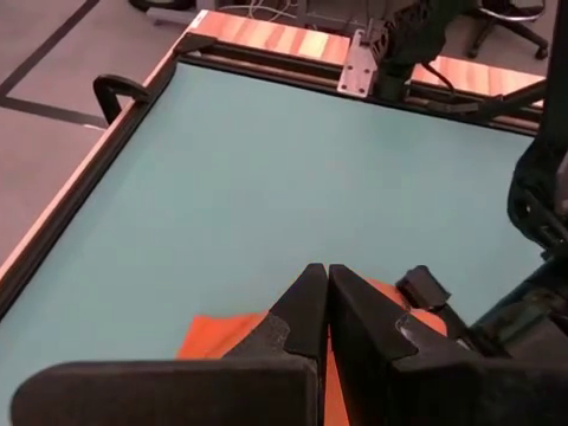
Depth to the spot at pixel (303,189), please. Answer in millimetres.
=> approx. 550 mm
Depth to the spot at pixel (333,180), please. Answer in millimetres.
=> approx. 564 mm
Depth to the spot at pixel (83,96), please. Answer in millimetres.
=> approx. 1640 mm
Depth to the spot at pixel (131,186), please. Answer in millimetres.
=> approx. 532 mm
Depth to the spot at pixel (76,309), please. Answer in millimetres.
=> approx. 443 mm
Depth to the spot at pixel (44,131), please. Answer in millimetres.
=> approx. 1520 mm
